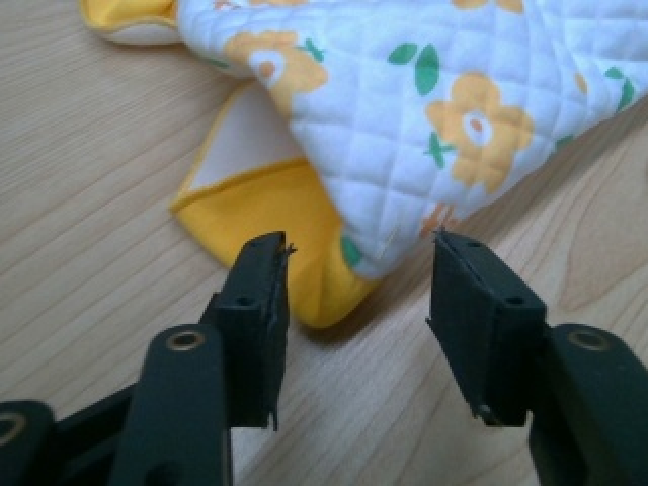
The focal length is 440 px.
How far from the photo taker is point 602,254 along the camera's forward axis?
0.133m

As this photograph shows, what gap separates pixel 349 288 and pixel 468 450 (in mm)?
49

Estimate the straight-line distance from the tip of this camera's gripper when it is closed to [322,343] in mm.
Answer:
22

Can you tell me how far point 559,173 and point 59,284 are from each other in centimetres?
16.2

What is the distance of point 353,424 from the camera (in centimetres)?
11.0

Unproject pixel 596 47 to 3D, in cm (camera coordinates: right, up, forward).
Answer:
(8.4, 6.0, 13.5)

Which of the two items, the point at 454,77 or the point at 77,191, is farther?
the point at 77,191

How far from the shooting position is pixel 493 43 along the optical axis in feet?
0.392

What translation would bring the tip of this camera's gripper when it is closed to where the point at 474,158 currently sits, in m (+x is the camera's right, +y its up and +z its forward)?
(0.031, 0.029, 0.000)

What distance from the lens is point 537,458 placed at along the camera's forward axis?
0.071 meters

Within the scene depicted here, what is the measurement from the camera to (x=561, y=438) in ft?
0.210

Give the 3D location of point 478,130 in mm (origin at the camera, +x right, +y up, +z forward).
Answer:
(40, 29, 115)

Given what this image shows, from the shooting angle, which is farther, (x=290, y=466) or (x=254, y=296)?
(x=290, y=466)

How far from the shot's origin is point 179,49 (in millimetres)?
178

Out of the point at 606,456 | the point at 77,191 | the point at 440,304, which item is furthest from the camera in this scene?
the point at 77,191

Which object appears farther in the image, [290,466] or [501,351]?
[290,466]

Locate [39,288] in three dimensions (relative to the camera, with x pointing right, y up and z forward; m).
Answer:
(-0.084, -0.014, 0.128)

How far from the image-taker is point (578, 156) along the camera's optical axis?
0.150 m

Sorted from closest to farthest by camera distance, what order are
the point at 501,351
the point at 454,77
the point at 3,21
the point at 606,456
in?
the point at 606,456 → the point at 501,351 → the point at 454,77 → the point at 3,21

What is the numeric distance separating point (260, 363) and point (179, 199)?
3.16 inches

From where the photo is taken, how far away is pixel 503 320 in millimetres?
70

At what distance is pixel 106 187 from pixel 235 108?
5.1 centimetres

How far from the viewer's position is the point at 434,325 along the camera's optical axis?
11.5cm

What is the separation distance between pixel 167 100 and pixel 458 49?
0.349 ft

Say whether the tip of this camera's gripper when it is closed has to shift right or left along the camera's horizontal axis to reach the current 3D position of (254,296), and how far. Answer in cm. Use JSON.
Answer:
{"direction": "left", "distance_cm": 1.9}

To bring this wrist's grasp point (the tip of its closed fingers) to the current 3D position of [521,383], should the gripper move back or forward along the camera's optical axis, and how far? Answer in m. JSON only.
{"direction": "back", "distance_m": 0.040}

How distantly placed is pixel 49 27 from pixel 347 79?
0.507ft
